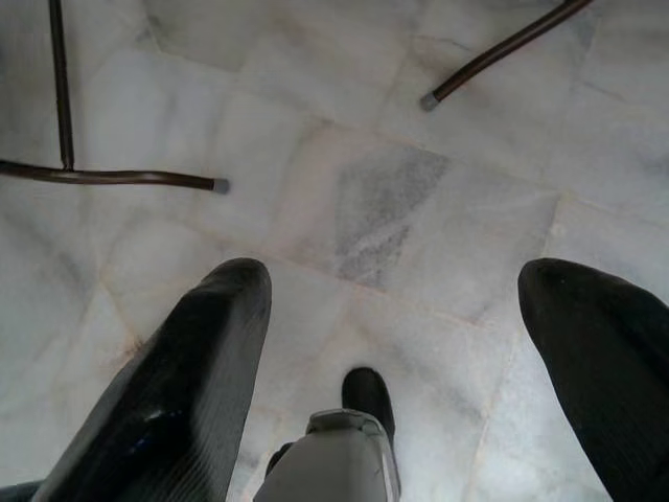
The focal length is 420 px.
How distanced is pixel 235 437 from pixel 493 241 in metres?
0.659

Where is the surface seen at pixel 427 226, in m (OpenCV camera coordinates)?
(0.148, -0.033, 0.690)

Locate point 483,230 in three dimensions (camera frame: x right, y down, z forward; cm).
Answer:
(23.6, -2.6, 67.9)

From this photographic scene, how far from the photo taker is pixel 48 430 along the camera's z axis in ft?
2.322

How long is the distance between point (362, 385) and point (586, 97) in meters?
0.602

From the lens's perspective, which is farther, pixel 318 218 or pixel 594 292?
pixel 318 218

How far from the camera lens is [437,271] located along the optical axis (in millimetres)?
673

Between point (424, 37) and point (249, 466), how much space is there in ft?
2.603

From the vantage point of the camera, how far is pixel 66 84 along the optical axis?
71.6 cm

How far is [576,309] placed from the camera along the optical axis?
77 mm

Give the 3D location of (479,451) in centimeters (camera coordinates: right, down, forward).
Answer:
(20.7, 29.7, 61.1)

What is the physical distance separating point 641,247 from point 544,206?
0.154 meters

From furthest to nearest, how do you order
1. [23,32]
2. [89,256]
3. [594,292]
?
[23,32], [89,256], [594,292]

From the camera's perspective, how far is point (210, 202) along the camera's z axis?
0.754 meters

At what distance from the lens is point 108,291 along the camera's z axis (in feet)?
2.443

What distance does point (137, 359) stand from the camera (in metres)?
0.062

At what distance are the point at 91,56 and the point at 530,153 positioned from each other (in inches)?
34.63

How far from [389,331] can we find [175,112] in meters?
0.581

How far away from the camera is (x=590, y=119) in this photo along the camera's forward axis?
2.292 feet

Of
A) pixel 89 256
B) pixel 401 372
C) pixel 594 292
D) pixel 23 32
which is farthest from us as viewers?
pixel 23 32

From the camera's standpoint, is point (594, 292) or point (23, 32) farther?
point (23, 32)

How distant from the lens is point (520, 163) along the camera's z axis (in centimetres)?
69.5

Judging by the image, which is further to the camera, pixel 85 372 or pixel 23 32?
pixel 23 32
